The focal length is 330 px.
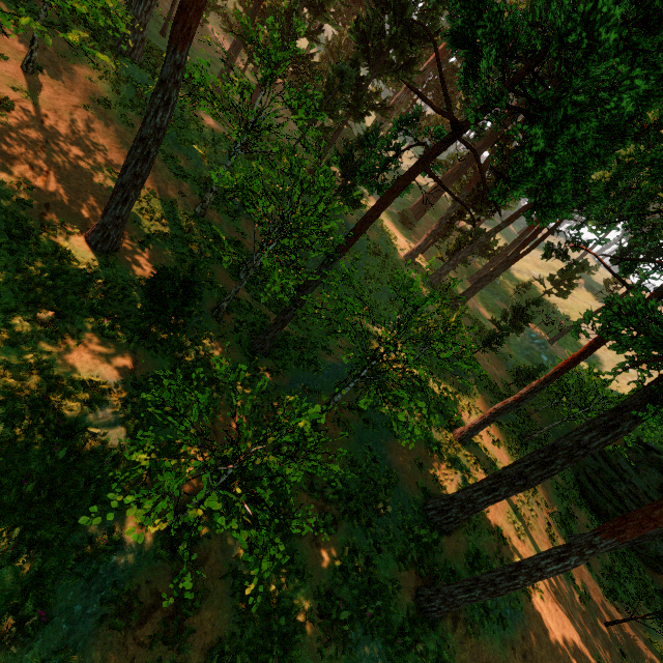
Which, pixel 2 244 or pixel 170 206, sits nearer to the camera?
pixel 2 244

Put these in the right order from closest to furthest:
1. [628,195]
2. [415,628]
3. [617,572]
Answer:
[415,628] → [617,572] → [628,195]

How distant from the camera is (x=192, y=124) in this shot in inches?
899

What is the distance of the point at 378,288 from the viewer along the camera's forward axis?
90.1ft

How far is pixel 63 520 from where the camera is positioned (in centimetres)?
698

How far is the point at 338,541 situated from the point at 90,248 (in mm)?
13435

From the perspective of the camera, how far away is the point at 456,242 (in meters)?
32.0

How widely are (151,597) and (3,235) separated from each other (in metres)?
11.1

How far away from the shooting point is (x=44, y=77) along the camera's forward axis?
16.0m

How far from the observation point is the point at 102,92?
18766mm

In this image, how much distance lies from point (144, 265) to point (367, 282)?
17.0 metres

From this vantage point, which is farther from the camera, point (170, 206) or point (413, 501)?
point (170, 206)

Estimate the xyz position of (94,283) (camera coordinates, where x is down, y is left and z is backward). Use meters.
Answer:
(-1.64, 8.05, -11.27)

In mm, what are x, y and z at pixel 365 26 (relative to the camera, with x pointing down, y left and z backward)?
(-24345, -2687, -26453)

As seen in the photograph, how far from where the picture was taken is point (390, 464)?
46.7 feet

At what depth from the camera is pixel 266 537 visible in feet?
19.0

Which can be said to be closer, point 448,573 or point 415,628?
point 415,628

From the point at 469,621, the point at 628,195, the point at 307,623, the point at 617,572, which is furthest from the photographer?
the point at 628,195

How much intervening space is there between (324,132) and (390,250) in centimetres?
1139

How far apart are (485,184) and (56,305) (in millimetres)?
14105

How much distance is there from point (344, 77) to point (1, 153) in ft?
75.0

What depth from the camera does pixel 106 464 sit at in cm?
801

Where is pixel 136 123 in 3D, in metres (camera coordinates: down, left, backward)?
(-12.38, 11.64, -19.77)
